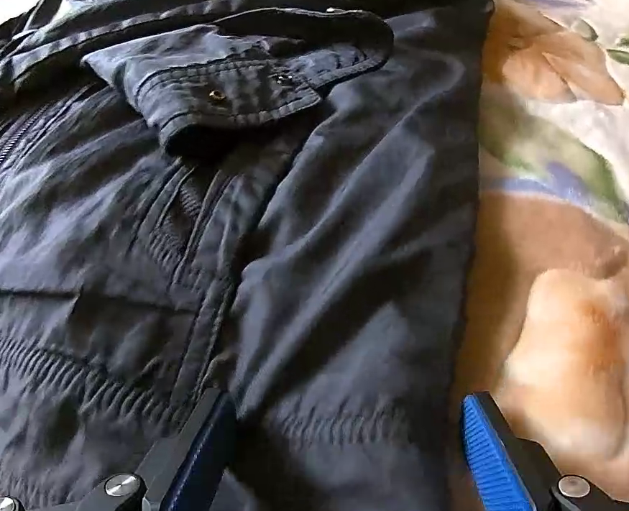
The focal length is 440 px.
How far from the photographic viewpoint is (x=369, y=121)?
0.694 feet

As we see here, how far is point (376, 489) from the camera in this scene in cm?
11.1

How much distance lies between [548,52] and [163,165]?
288 mm

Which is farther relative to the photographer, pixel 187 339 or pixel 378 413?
pixel 187 339

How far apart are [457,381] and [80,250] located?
0.499 feet

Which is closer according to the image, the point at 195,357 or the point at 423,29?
the point at 195,357

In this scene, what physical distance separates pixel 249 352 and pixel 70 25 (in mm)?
312

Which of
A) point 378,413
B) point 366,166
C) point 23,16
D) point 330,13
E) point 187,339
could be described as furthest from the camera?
point 23,16

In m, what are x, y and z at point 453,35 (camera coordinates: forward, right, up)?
(0.259, 0.087, 0.146)

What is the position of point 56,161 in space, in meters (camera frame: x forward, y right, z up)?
(0.203, -0.136, 0.050)

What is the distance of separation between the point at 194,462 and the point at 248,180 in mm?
132

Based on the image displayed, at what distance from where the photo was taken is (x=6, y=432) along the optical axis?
0.12 metres

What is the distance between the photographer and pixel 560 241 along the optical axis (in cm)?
17.0

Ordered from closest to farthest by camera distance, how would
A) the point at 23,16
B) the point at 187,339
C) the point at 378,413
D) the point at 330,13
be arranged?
the point at 378,413 < the point at 187,339 < the point at 330,13 < the point at 23,16

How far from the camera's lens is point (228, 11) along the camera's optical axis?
264mm

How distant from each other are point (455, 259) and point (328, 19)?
175 millimetres

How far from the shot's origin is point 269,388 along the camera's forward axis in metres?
0.13

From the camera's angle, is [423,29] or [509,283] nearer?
[509,283]

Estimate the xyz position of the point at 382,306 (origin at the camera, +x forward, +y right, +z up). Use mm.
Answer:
(147, 22, -17)

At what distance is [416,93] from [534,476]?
198 mm

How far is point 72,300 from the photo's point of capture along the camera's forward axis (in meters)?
0.15

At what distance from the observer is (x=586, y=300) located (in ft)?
0.49

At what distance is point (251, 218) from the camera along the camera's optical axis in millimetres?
178
